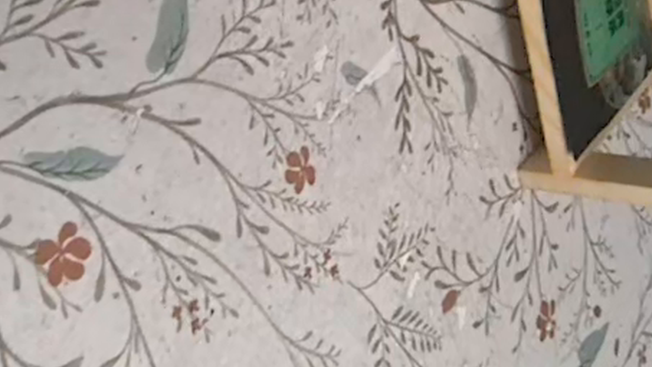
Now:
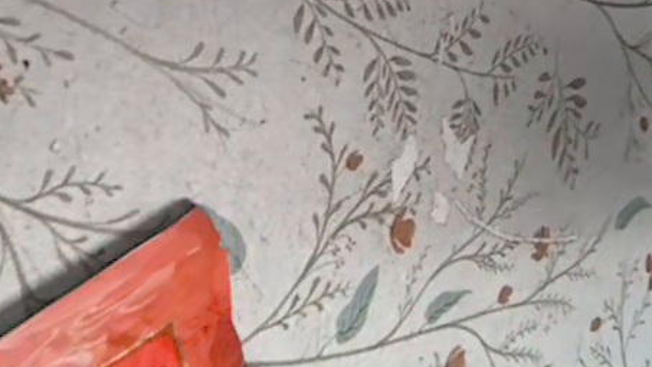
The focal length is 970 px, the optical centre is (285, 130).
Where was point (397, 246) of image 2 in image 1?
out of view
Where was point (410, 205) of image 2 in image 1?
out of view
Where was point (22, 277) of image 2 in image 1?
out of view
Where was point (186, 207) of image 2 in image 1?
out of view
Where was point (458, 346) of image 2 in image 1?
out of view
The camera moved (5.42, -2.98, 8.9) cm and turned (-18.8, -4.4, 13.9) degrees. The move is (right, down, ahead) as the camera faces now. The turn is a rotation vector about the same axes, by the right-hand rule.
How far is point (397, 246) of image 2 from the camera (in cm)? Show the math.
Same point in image 1: out of view, so can't triangulate
Depth ≈ 29.1 cm
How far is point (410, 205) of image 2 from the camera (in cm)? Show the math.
Same point in image 1: out of view, so can't triangulate
Depth ≈ 29.3 cm
